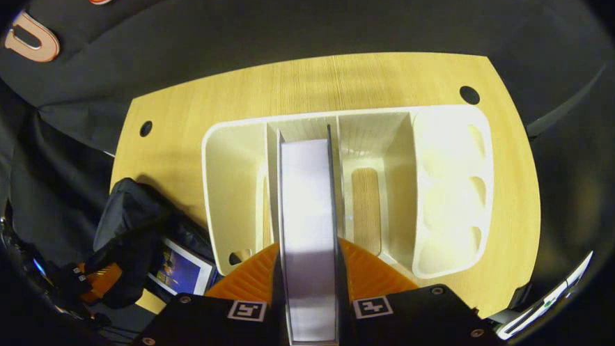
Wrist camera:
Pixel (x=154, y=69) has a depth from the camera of 406 mm.
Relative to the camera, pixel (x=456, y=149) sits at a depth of 215 mm.
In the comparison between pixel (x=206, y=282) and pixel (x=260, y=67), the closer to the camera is pixel (x=206, y=282).
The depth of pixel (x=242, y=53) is 405 mm.
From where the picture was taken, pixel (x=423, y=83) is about 401 mm away.
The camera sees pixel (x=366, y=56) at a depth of 433 mm.
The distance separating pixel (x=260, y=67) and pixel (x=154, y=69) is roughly 280 mm.
